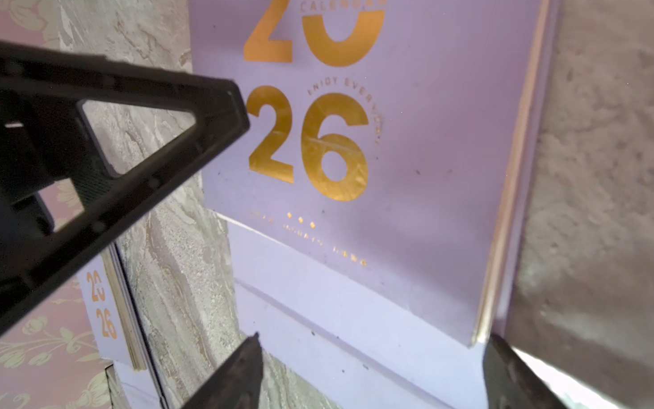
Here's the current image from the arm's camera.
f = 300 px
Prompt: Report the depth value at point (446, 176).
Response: about 8.6 cm

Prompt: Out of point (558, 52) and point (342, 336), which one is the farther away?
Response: point (342, 336)

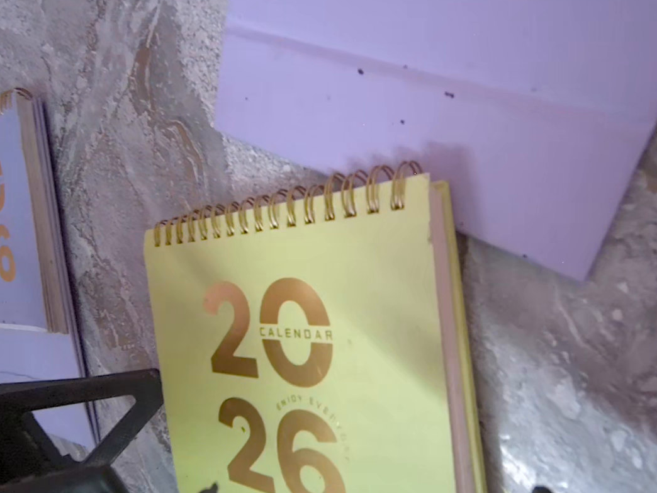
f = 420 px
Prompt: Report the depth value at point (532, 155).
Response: about 11.0 cm

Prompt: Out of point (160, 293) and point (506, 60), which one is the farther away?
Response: point (160, 293)

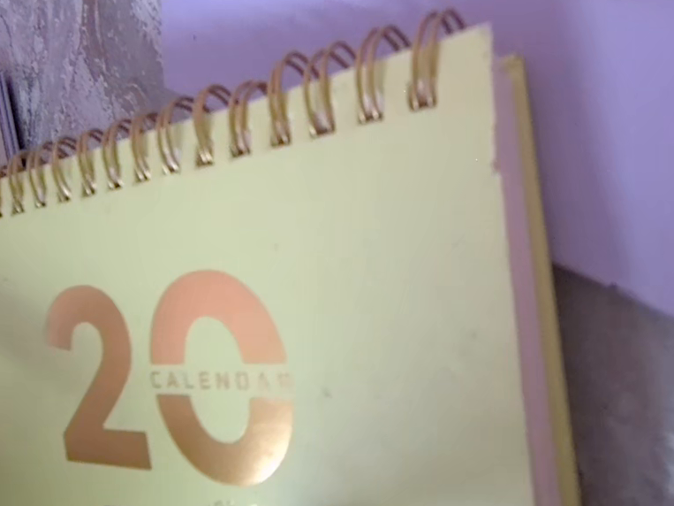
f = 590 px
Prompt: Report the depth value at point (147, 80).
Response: about 19.1 cm

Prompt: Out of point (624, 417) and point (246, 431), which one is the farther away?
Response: point (246, 431)

